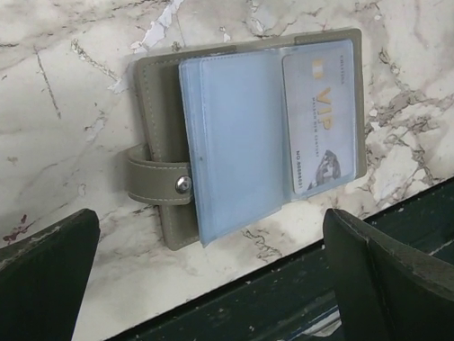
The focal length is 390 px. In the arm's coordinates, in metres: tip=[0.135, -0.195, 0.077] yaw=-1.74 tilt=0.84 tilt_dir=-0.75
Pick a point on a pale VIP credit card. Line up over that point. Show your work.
Pale VIP credit card: pixel (318, 77)
Where the gripper would land: (163, 190)
Error right in the picture ≈ 0.106 m
Error up in the picture ≈ 0.055 m
Picture right, in the arm's axes = (cos(yaw), sin(yaw)) = (cos(-1.74), sin(-1.74)) = (-0.168, -0.986)
Picture up, in the arm's axes = (-sin(yaw), cos(yaw)) = (0.986, -0.168)
Move = error right × picture right + error up × picture up = 0.106 × (-0.168, -0.986) + 0.055 × (0.986, -0.168) = (0.036, -0.114) m
Target = tip + move = (0.135, -0.195) + (0.036, -0.114) = (0.171, -0.309) m
Length of the move = √(0.036² + (-0.114)²) = 0.120 m
Lined up already (within 0.02 m)? 0.120 ≥ 0.02, so no
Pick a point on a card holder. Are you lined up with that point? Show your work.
Card holder: pixel (209, 172)
Where the gripper would land: (163, 190)
Error right in the picture ≈ 0.023 m
Error up in the picture ≈ 0.007 m
Picture right, in the arm's axes = (cos(yaw), sin(yaw)) = (cos(-1.74), sin(-1.74)) = (-0.168, -0.986)
Picture up, in the arm's axes = (-sin(yaw), cos(yaw)) = (0.986, -0.168)
Move = error right × picture right + error up × picture up = 0.023 × (-0.168, -0.986) + 0.007 × (0.986, -0.168) = (0.003, -0.024) m
Target = tip + move = (0.135, -0.195) + (0.003, -0.024) = (0.138, -0.219) m
Length of the move = √(0.003² + (-0.024)²) = 0.024 m
Lined up (within 0.02 m)? 0.024 ≥ 0.02, so no
